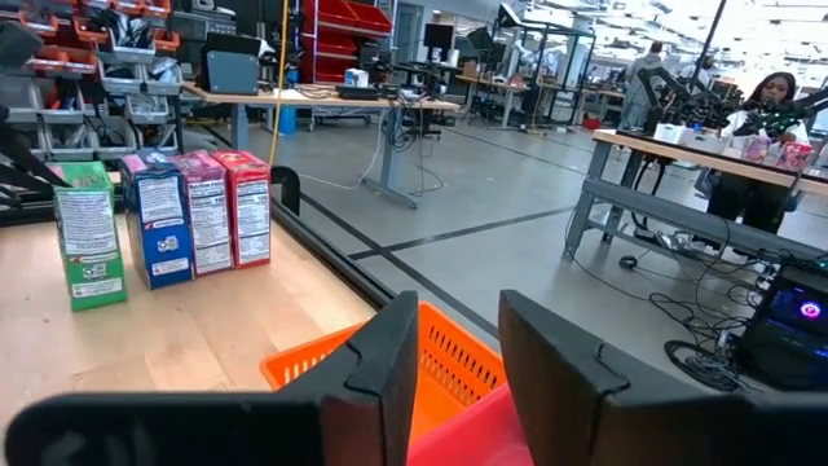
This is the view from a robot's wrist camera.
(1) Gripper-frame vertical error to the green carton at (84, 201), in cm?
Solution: 3.9 centimeters down
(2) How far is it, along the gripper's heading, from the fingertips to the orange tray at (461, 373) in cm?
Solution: 18.4 centimeters
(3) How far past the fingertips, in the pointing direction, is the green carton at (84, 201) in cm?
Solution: 23.9 centimeters
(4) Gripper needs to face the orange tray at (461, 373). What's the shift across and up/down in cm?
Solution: 2.6 centimeters to the right, 16.9 centimeters down
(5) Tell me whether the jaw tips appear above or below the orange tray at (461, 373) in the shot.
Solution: above
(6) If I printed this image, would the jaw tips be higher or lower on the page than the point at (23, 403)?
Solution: higher
